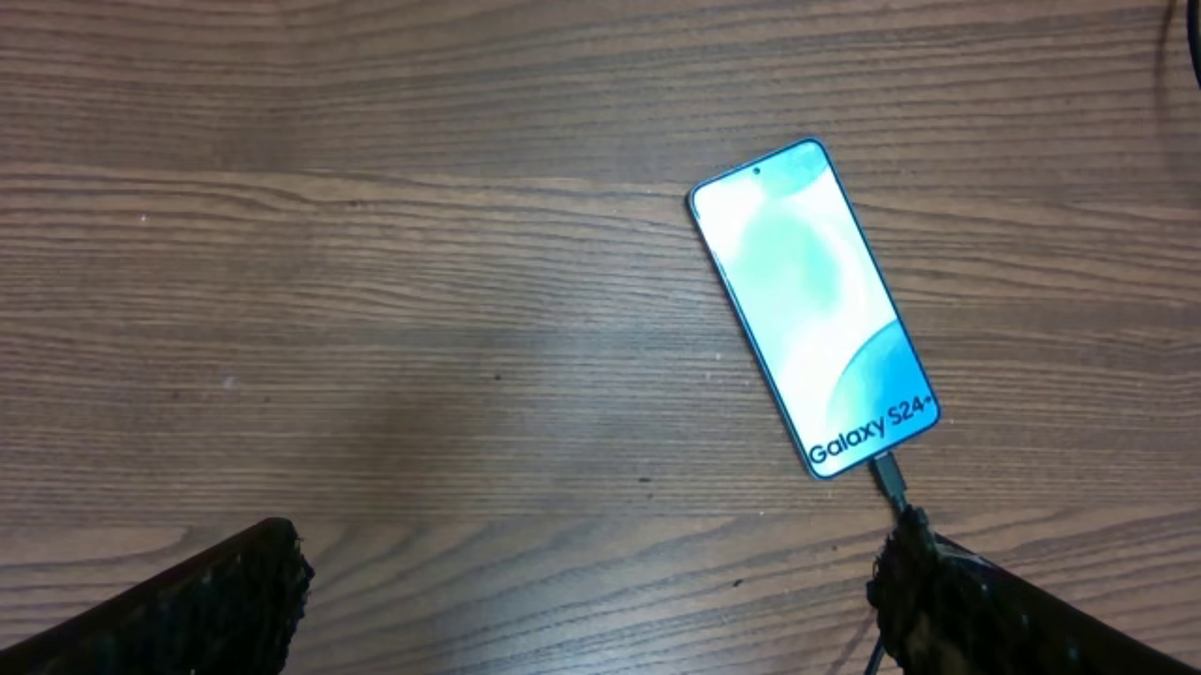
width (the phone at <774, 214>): 7.6 cm.
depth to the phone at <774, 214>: 29.7 cm.
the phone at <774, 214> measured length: 15.6 cm.
